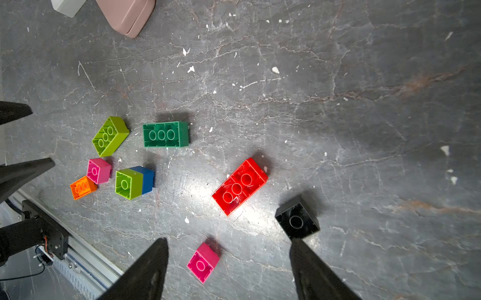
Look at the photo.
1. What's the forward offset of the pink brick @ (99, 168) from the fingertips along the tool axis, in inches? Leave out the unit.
7.2
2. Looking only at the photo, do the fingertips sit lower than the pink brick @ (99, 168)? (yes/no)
Yes
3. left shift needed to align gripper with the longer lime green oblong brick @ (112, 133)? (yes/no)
Yes
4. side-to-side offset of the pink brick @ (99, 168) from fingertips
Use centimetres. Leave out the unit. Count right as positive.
-23.0
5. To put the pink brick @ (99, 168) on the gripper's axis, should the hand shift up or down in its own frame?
down
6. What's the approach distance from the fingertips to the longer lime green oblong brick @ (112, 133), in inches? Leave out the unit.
7.5
